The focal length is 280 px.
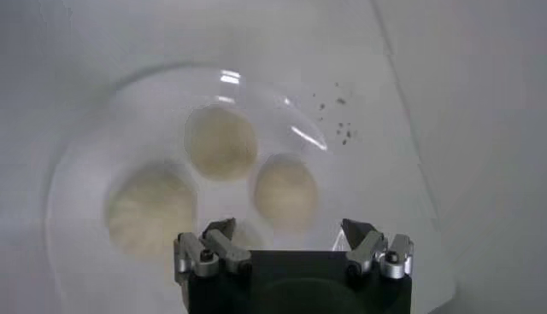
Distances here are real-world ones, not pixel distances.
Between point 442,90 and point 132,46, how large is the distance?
17.75 inches

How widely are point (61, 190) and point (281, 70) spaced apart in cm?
30.1

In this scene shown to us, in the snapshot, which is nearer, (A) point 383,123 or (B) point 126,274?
(B) point 126,274

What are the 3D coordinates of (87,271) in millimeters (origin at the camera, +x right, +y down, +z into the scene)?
(-168, 99, 249)

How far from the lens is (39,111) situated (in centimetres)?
27.4

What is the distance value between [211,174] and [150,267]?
0.113 m

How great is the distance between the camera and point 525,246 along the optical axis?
362mm

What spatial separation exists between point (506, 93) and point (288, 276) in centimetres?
40.3

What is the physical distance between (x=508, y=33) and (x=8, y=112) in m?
0.576

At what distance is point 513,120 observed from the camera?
36.6cm

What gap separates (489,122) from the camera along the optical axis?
1.282 ft

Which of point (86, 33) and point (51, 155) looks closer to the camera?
point (51, 155)

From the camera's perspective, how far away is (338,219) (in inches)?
15.16

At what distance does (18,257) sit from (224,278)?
0.217 meters

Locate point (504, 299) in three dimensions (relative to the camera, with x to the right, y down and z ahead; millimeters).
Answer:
(313, 192, 386)

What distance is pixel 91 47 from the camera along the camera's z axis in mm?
310

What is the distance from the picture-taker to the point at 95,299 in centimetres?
24.7

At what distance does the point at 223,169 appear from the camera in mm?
334

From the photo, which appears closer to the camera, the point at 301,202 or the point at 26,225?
the point at 26,225

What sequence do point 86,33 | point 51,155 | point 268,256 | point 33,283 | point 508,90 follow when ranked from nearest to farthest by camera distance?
1. point 268,256
2. point 33,283
3. point 51,155
4. point 86,33
5. point 508,90

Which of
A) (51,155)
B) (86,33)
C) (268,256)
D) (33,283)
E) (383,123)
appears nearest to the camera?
(268,256)

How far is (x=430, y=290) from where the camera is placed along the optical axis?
423mm

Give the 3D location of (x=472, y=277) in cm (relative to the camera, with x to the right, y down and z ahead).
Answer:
(29.5, 17.7, 42.3)
